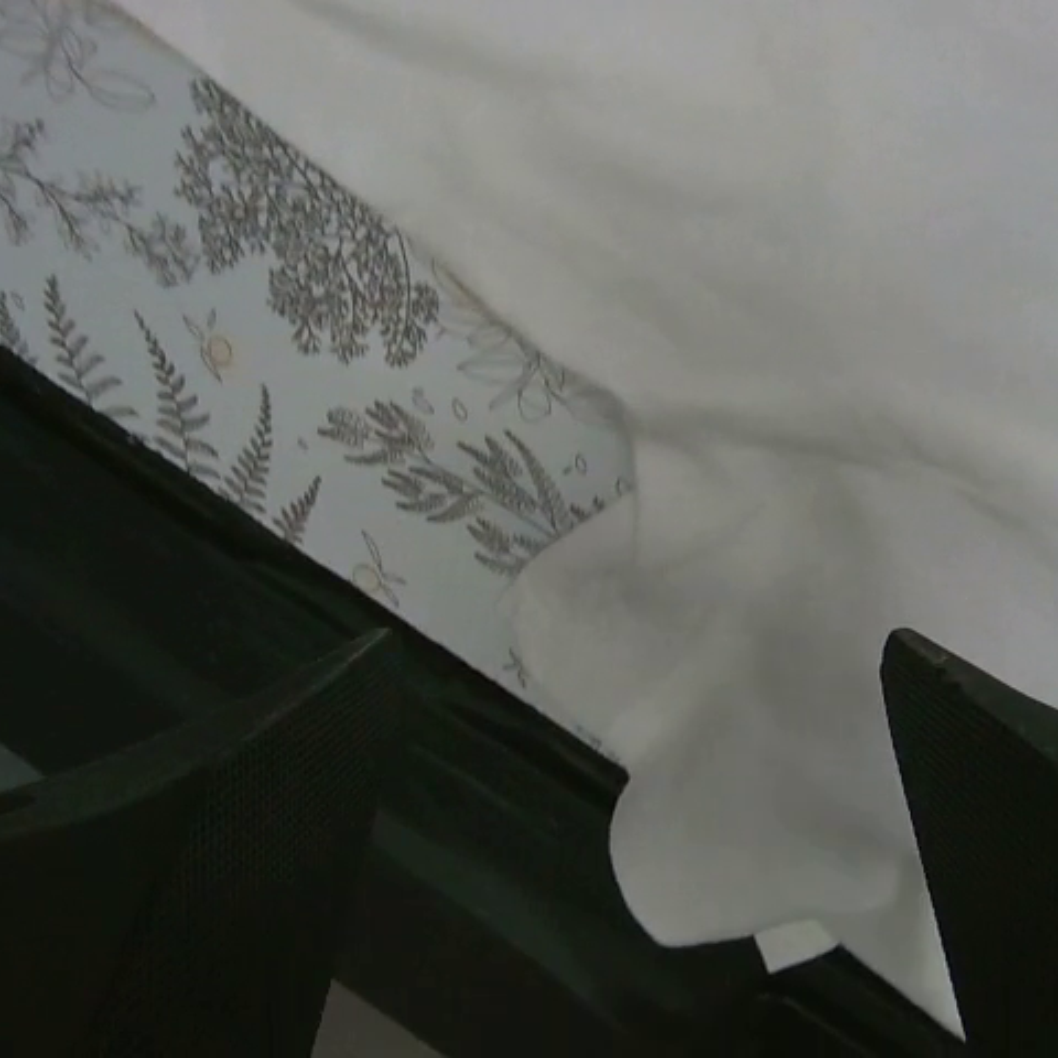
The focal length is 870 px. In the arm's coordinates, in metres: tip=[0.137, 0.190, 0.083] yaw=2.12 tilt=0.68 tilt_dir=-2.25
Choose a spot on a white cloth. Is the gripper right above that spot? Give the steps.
White cloth: at (959, 298)
Spot straight below the gripper: (718, 552)
Offset right in the picture ≈ 0.052 m
Offset up in the picture ≈ 0.060 m
Picture right, in the arm's axes = (cos(yaw), sin(yaw)) = (cos(2.12), sin(2.12)) = (-0.522, 0.853)
Picture up, in the arm's axes = (-sin(yaw), cos(yaw)) = (-0.853, -0.522)
Move = offset right × picture right + offset up × picture up = 0.052 × (-0.522, 0.853) + 0.060 × (-0.853, -0.522) = (-0.078, 0.013) m
Target = tip + move = (0.137, 0.190) + (-0.078, 0.013) = (0.059, 0.203) m
Distance to move = √((-0.078)² + 0.013²) = 0.079 m
Lined up (within 0.02 m)? 0.079 ≥ 0.02, so no
